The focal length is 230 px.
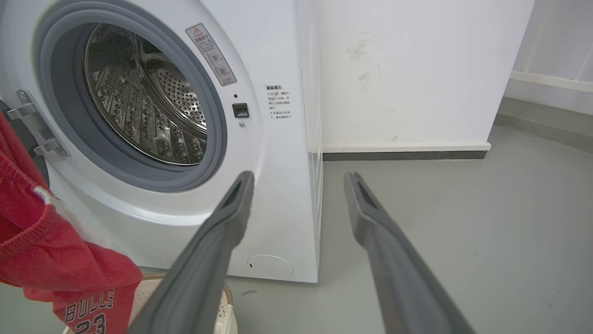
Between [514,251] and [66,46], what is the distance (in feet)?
3.653

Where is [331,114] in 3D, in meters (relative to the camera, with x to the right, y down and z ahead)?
(0.148, -0.204, 0.938)

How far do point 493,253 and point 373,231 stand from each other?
77.6 cm

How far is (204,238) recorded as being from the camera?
74 mm

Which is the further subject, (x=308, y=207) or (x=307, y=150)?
(x=308, y=207)

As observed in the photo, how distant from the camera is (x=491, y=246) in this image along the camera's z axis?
2.054 feet

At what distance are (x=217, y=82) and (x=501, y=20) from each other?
89.5cm

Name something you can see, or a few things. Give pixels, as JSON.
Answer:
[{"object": "red garment", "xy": [56, 259]}, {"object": "basket", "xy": [222, 315]}]

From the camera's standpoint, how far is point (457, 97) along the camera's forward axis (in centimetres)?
82.2

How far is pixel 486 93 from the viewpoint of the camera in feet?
2.618

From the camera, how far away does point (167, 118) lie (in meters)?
0.779

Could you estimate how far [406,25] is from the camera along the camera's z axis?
0.725 m

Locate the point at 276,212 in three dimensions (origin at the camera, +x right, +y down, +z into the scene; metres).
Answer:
(-0.036, 0.093, 0.438)

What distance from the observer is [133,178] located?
0.471 metres

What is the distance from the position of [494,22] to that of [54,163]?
4.071 feet

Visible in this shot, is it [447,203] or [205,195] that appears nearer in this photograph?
[205,195]

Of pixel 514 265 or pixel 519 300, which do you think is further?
pixel 514 265

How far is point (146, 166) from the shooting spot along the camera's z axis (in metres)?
0.511
